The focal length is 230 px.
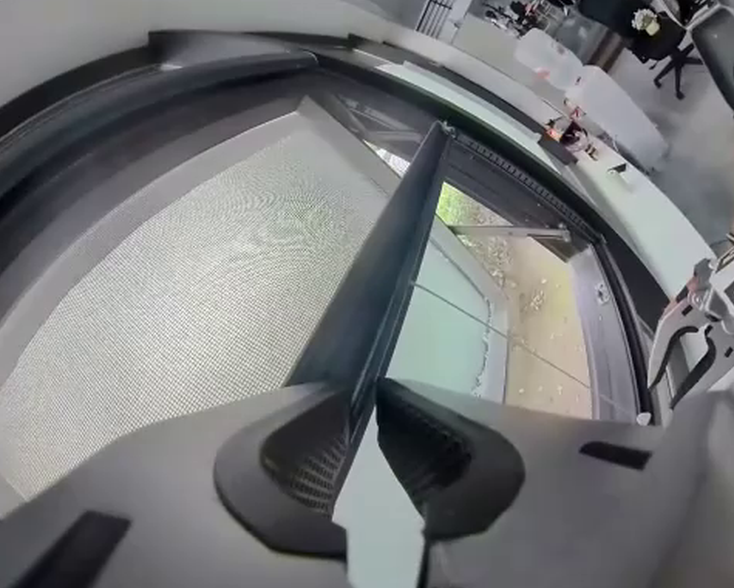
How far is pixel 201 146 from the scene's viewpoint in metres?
0.264

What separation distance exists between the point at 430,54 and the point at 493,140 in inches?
106.32

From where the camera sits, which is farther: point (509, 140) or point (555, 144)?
point (555, 144)

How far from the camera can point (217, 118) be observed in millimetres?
248

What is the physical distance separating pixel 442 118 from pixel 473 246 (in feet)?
1.095

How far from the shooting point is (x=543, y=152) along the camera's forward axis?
1.390 m

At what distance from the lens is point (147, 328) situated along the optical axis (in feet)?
0.656

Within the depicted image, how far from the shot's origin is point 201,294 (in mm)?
246

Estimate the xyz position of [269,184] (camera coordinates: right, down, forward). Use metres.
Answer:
(-0.163, -0.180, 0.345)

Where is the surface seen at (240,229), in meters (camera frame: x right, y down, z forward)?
(-0.180, -0.088, 0.297)

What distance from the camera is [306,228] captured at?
0.365 m

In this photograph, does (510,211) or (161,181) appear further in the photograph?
(510,211)

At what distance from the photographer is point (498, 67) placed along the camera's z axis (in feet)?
5.216

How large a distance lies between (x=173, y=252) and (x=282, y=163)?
250 millimetres

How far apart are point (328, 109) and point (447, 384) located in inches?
25.12

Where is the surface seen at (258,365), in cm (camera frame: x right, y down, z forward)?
(-13.0, 8.9, 26.5)

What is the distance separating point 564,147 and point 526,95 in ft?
2.942

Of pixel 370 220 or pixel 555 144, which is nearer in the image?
pixel 370 220

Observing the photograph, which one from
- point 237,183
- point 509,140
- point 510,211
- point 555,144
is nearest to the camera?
point 237,183

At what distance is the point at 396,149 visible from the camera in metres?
0.471

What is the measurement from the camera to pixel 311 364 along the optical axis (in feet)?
0.387

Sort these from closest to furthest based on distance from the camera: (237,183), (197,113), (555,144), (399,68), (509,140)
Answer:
(197,113)
(237,183)
(509,140)
(399,68)
(555,144)

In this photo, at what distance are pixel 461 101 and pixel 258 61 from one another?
165.5cm
